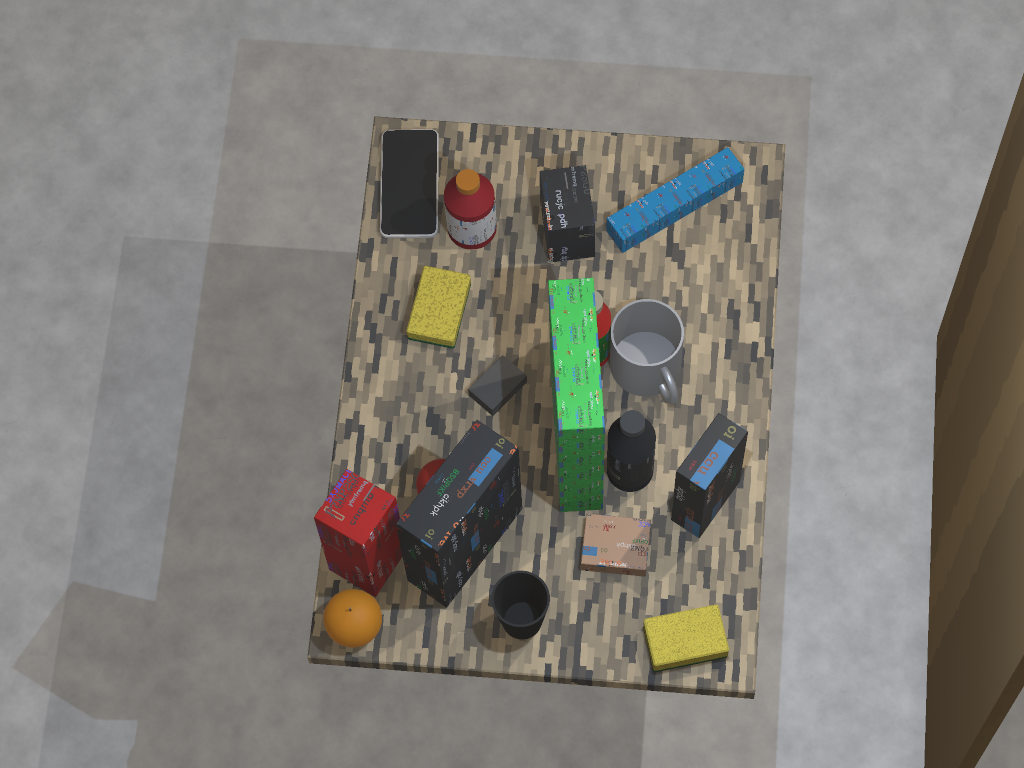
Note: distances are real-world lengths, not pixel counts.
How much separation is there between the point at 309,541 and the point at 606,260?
0.782m

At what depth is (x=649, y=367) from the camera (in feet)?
10.360

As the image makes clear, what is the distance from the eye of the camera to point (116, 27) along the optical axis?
4182 millimetres

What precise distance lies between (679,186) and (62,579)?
3.829ft

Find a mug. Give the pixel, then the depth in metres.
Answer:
(647, 349), 3.267 metres

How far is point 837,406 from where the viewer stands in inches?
153.54

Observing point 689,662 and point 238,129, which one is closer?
point 689,662

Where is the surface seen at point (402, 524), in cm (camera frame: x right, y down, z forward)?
(-12.7, 16.3, 295.8)

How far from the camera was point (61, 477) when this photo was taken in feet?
12.754

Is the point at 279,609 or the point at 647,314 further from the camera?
the point at 279,609

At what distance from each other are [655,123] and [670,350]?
2.976ft

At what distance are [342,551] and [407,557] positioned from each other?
0.079m

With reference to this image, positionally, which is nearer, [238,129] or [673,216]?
[673,216]

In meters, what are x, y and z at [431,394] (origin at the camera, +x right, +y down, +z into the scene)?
(-0.103, 0.013, 3.255)

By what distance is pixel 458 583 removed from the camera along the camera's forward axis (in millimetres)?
3126

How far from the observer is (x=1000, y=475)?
311.0cm

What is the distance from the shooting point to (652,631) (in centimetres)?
309.7

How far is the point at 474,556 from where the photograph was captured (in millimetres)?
3117
